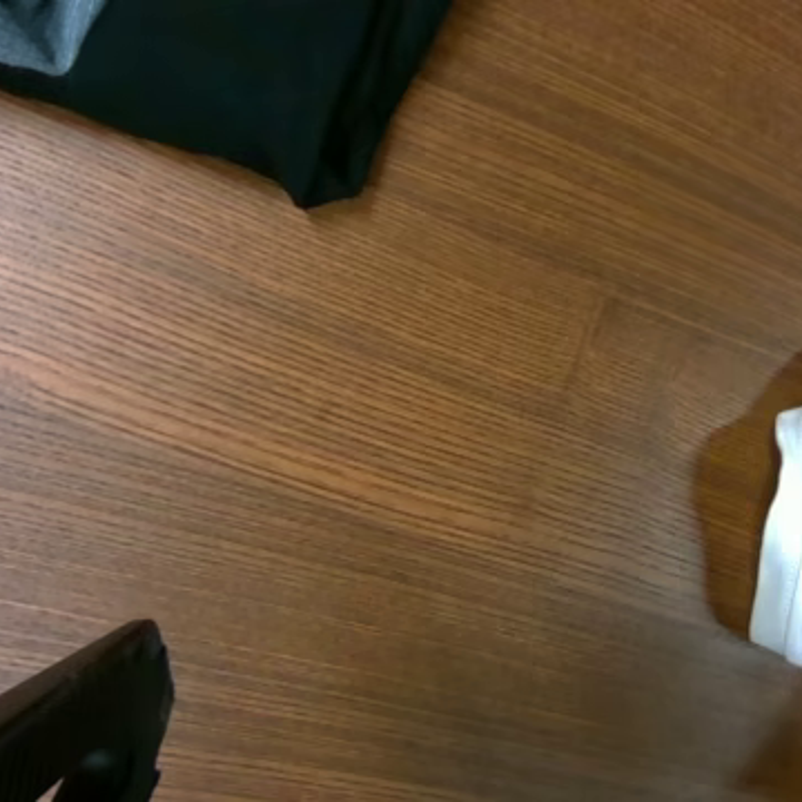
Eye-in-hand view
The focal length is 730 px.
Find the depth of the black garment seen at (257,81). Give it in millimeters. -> 191
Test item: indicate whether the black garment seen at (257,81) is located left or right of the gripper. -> left
